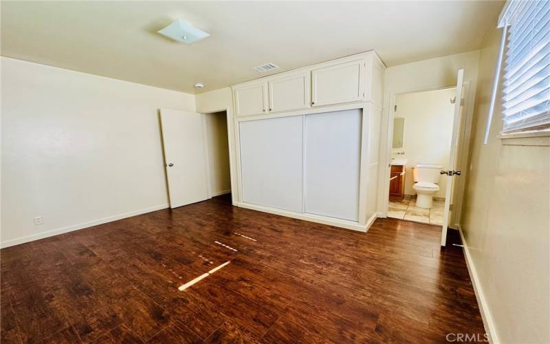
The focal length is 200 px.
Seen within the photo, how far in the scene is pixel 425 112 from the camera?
13.4 feet

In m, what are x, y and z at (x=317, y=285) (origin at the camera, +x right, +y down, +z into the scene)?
(0.37, 1.00, 1.78)

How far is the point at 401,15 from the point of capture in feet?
5.90

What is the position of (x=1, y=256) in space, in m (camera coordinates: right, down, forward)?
(-3.23, 0.99, 2.38)

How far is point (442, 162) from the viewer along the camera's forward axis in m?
3.99

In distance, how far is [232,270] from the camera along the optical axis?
6.64 ft

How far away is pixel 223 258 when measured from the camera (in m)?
2.25

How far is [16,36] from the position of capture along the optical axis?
2.05 m

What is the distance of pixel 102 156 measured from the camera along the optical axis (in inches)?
131

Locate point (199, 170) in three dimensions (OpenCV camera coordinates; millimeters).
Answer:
(-1725, -23, 4578)

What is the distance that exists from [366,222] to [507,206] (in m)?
1.67

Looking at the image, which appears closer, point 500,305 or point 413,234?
point 500,305

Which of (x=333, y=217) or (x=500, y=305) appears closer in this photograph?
(x=500, y=305)

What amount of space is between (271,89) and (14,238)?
13.5ft

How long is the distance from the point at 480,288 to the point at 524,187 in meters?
1.00

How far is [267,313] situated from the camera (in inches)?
58.9

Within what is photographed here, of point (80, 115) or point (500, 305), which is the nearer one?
point (500, 305)

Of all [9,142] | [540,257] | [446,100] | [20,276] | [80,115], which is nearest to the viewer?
[540,257]

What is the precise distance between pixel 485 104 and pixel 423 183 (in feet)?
7.07

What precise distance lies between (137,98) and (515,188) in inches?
191

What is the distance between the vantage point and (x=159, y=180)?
4059 millimetres

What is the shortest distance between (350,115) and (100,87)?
3.93 m

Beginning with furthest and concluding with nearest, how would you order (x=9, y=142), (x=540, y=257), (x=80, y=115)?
(x=80, y=115) > (x=9, y=142) > (x=540, y=257)
